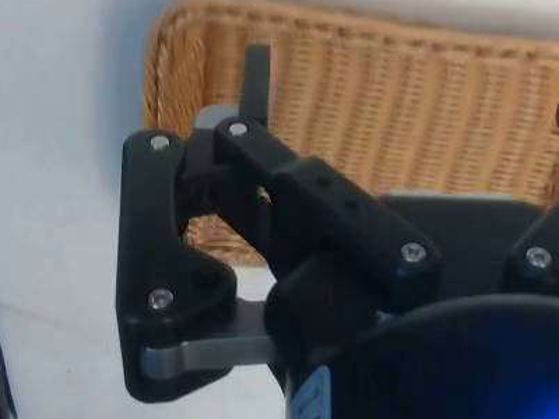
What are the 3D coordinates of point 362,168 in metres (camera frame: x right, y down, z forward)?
(0.056, -0.028, 0.569)

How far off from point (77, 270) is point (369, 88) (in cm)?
28.2

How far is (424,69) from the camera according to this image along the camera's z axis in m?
0.515

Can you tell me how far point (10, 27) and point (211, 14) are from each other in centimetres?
15.2

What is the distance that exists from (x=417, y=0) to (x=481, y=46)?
0.063 m

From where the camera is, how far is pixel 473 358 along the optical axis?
0.367 ft

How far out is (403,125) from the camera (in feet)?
1.780

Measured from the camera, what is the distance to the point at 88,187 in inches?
23.90

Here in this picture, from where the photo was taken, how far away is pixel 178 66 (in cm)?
47.9

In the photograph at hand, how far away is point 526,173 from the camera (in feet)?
1.854

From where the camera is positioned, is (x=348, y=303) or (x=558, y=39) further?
(x=558, y=39)

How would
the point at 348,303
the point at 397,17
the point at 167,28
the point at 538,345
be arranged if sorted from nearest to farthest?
the point at 538,345, the point at 348,303, the point at 167,28, the point at 397,17

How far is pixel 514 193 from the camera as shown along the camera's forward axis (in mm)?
578

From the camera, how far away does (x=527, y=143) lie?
54.8cm

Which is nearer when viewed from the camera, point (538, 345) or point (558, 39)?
point (538, 345)

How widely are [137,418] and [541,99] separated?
0.480 metres

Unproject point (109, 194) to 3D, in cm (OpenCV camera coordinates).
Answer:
(-12.1, -1.1, 61.1)
